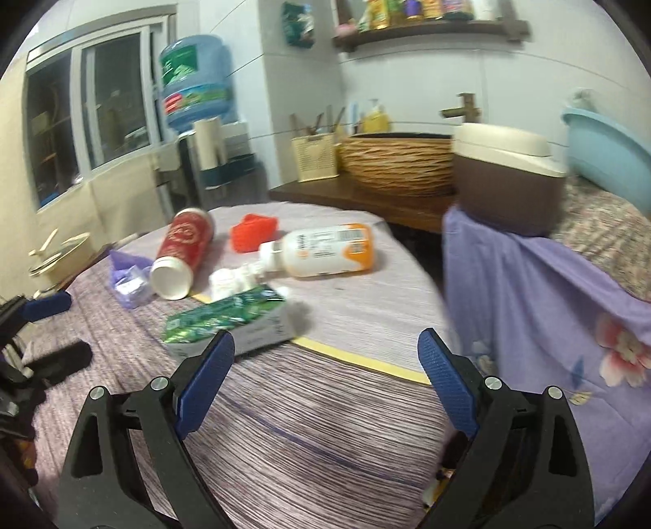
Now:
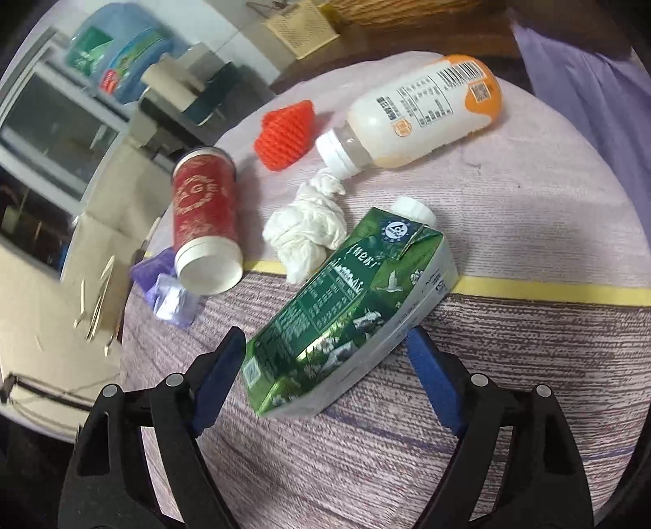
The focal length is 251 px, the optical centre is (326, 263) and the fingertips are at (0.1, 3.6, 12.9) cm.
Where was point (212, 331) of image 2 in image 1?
[147, 317]
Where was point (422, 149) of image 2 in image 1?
[312, 270]
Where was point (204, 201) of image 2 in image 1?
[188, 242]
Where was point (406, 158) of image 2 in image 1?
[302, 273]
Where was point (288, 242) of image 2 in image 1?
[221, 285]
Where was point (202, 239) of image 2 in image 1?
[177, 260]
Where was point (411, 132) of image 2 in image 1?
[307, 258]
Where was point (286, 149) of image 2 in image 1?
[249, 241]
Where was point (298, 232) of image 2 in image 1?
[228, 283]
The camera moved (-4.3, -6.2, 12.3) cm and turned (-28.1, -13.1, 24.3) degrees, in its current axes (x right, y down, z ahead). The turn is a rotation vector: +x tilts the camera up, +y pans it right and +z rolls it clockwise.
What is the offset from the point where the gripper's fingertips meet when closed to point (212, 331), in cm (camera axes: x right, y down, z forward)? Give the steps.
In image 1: (147, 317)
Lens distortion: too large to triangulate
Depth: about 22.7 cm
Right of the camera: about -11.5 cm
Down from the camera: about 6.8 cm
Offset = (right, down, depth) - fingertips = (-11.5, 6.8, 22.7) - (0.1, 3.6, 12.9) = (-11.6, 3.2, 9.8) cm
If I closed now, would that point be between the fingertips? no
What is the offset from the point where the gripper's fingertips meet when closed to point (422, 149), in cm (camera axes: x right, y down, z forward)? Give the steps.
In image 1: (312, 270)
Lens distortion: too large to triangulate
Depth: about 14.9 cm
Right of the camera: about 6.5 cm
Down from the camera: about -7.7 cm
Offset = (right, down, depth) - fingertips = (6.5, -7.7, 14.9) - (0.1, 3.6, 12.9) = (6.4, -11.3, 2.0) cm
If I closed now, would that point be between the fingertips? no
